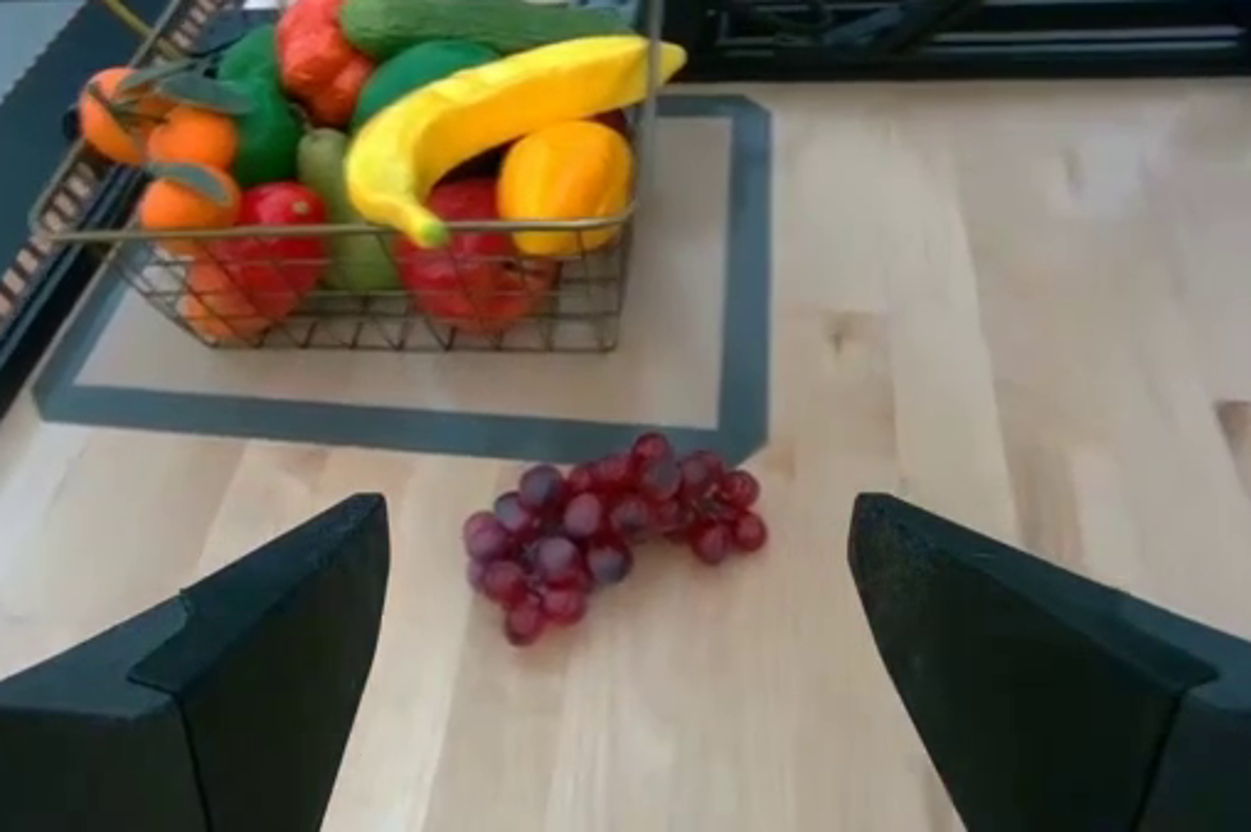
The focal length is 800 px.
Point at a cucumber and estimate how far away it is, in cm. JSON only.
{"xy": [395, 20], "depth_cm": 40.0}
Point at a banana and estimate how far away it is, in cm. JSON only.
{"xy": [575, 80], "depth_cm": 36.8}
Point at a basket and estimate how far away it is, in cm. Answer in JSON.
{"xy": [520, 304], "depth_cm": 41.0}
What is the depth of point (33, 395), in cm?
46.2
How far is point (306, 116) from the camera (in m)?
0.432
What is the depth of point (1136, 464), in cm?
35.3
